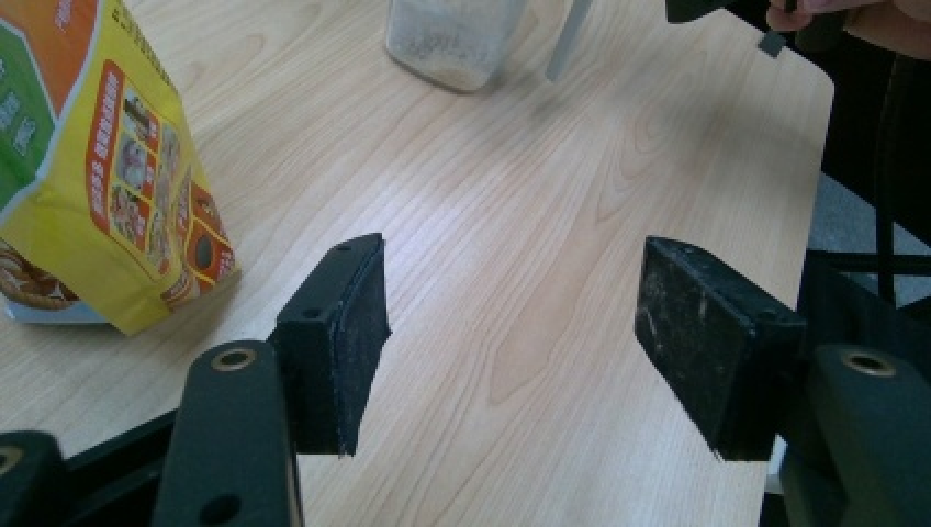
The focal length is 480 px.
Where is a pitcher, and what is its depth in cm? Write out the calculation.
Location: (451, 42)
Edges: (387, 46), (506, 46)
Span in pixels = 506 - 387 = 119 px
True span ≈ 7.2 cm
Distance from the camera = focal length * true span / span in pixels = 480 * 7.2 / 119 = 29.0 cm
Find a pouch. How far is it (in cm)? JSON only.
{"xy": [97, 174], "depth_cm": 11.3}
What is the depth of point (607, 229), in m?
0.273
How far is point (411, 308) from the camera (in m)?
0.215
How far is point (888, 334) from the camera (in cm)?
29.8
